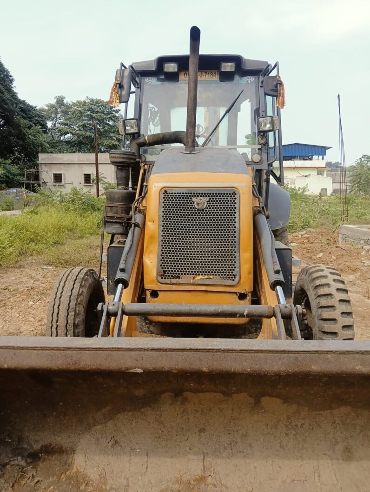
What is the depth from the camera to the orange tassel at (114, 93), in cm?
428.1
